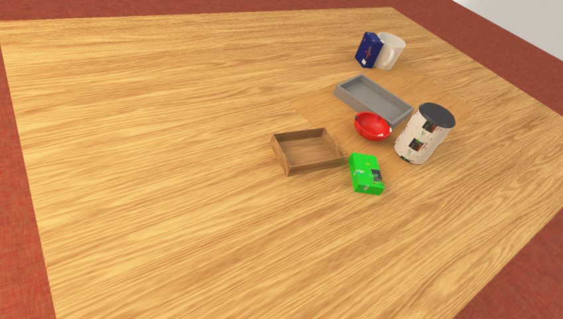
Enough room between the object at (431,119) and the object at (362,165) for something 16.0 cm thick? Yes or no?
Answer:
No.
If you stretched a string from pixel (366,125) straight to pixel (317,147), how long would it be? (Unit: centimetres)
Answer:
15.2 cm.
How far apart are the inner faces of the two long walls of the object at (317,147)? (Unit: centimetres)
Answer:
8.0 cm.
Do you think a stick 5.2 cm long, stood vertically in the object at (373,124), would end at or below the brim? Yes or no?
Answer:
No.
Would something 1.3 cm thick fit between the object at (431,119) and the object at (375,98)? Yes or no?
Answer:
Yes.
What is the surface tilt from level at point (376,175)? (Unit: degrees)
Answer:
0°.
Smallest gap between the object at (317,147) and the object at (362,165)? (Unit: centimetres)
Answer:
1.7 cm.
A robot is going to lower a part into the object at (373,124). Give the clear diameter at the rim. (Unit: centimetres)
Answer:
7.3 cm.
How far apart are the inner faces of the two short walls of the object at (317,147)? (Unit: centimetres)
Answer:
11.4 cm.
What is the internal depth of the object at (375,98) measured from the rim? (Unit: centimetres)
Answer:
2.1 cm.
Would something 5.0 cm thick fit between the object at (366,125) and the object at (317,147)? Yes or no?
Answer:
Yes.
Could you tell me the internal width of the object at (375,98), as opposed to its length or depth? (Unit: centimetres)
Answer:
10.3 cm.
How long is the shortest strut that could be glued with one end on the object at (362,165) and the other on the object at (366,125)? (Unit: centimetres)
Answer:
5.0 cm.
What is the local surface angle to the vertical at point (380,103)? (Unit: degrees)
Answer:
90°.
